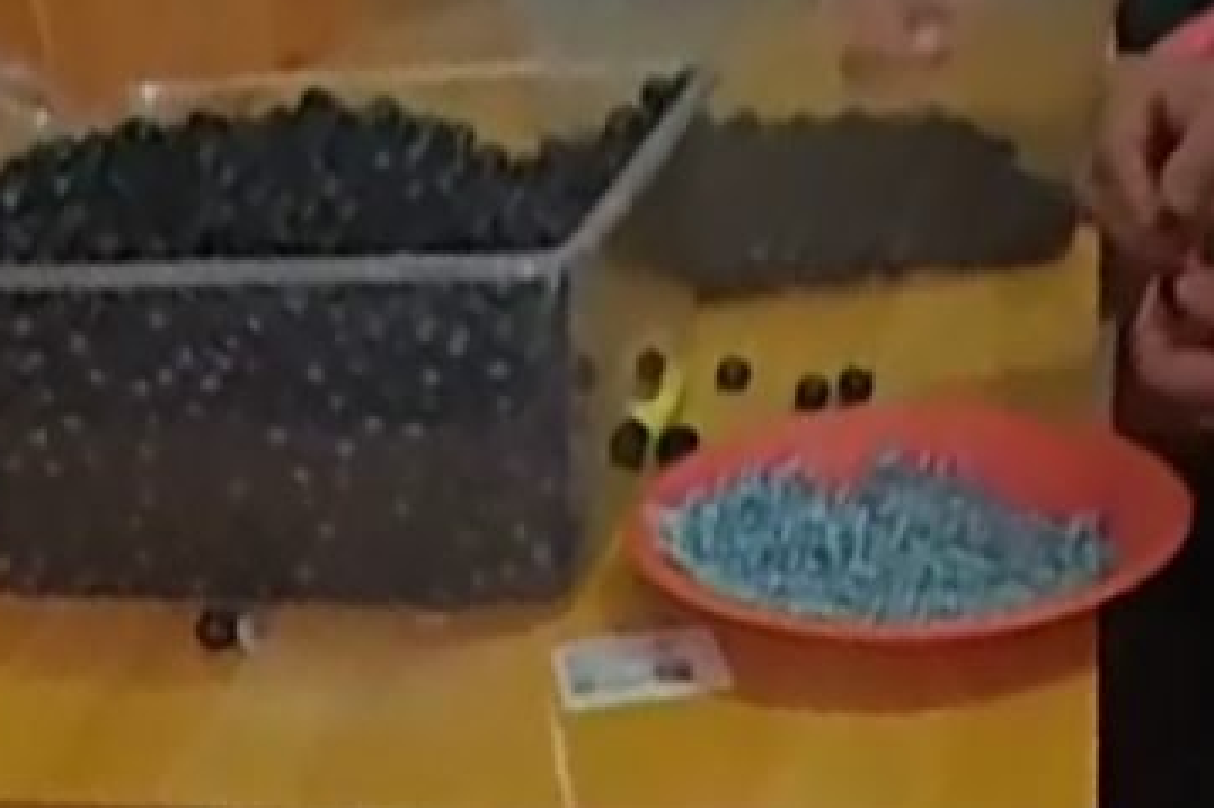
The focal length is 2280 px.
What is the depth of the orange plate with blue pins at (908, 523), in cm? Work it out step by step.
Edge pixels: (635, 523), (1193, 523)
True size: about 20.8 cm
Size in the image = 1193 - 635 = 558 px
Depth = focal length * true size / size in the image = 2280 * 20.8 / 558 = 85.0 cm
